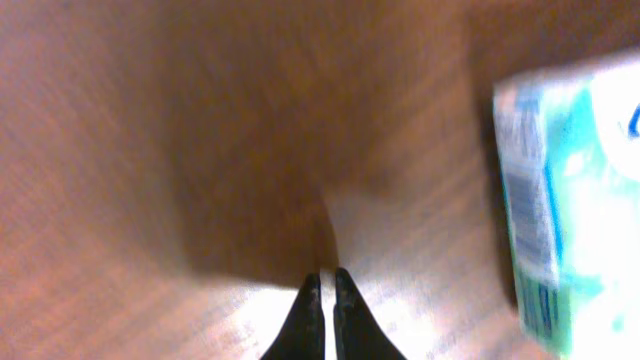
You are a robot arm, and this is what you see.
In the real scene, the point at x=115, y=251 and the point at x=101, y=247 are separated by 4 mm, point to point.
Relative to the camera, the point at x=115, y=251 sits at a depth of 96 mm.
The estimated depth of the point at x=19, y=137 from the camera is 88 mm.
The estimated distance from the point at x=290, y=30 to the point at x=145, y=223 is 68 mm.
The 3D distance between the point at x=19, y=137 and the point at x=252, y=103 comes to 64 mm.
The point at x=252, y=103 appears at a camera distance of 89 mm.
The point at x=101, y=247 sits 95 mm from the camera.
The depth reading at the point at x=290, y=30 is 85 mm.
